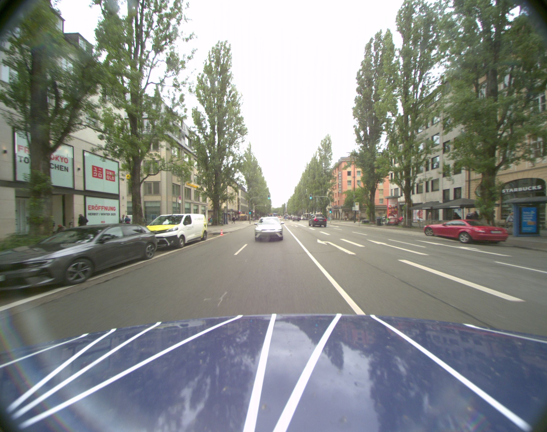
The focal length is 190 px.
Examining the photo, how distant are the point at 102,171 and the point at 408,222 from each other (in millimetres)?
33715

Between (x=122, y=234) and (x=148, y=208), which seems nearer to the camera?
(x=122, y=234)

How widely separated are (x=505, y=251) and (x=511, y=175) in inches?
684

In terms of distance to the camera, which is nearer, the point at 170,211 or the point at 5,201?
the point at 5,201

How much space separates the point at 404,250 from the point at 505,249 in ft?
17.6

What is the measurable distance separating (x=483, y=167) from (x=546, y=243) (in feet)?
18.3

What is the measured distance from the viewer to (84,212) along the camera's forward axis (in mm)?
17300

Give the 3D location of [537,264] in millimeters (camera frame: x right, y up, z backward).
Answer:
(8947, -1574, -6542)

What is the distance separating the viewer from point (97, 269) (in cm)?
523

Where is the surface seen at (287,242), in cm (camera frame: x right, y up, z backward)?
(77, -150, -1162)

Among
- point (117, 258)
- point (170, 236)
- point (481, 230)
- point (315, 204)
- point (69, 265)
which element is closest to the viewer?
point (69, 265)

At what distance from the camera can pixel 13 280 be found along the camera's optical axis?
3915 millimetres

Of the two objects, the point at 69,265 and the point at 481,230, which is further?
the point at 481,230

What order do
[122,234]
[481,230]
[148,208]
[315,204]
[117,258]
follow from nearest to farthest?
1. [117,258]
2. [122,234]
3. [481,230]
4. [148,208]
5. [315,204]

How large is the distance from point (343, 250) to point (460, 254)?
4672 mm

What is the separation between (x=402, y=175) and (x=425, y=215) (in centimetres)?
1335

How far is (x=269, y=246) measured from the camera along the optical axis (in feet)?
34.7

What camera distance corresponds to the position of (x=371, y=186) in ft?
103

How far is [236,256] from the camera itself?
823cm

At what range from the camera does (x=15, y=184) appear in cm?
1274

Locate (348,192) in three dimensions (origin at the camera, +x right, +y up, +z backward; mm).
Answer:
(20366, 7241, -53254)

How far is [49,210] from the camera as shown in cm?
871

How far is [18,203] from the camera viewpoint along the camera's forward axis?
14.4m
